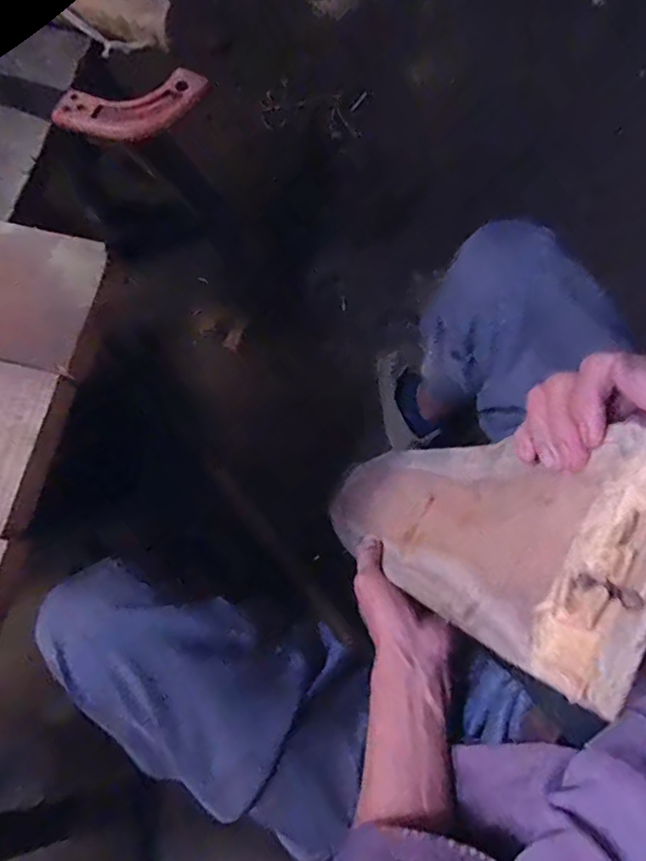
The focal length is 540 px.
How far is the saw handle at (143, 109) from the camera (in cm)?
53.0
